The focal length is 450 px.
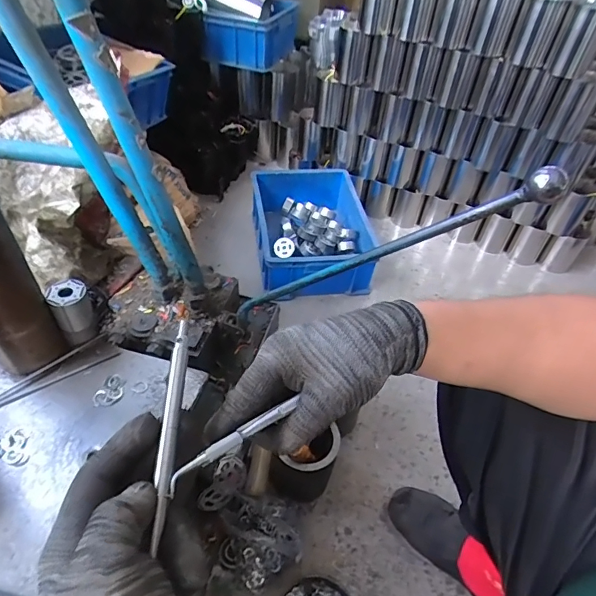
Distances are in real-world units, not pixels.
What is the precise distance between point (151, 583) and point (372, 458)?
0.721 m

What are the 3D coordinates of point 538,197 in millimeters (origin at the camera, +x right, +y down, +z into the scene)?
(189, -79, 350)

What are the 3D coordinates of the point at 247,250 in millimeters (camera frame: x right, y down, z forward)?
(-146, -139, 1295)

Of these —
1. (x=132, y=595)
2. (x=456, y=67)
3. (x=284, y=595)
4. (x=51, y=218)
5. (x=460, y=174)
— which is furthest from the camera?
(x=460, y=174)

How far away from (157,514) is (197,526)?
1.741 ft

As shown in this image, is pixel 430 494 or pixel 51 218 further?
pixel 430 494

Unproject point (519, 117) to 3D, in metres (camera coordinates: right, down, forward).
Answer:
(0.538, -0.437, 1.080)

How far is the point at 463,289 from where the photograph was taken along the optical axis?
126.6cm

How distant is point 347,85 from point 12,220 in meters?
0.921

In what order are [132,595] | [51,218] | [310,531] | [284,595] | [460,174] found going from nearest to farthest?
[132,595] → [51,218] → [284,595] → [310,531] → [460,174]

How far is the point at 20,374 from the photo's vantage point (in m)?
0.464

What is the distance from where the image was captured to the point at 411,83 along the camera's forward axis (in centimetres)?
116.6

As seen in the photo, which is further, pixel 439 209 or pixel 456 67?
pixel 439 209

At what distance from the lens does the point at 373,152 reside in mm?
1300

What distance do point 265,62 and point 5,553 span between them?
140.6 centimetres

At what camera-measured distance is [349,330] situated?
326mm

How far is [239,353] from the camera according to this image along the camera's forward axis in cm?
72.1

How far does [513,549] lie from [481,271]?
1.037 metres

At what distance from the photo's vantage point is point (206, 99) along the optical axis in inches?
56.67

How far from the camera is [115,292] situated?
678 mm

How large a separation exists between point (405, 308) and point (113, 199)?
1.217 feet

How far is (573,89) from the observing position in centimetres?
98.3

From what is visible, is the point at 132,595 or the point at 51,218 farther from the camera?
the point at 51,218
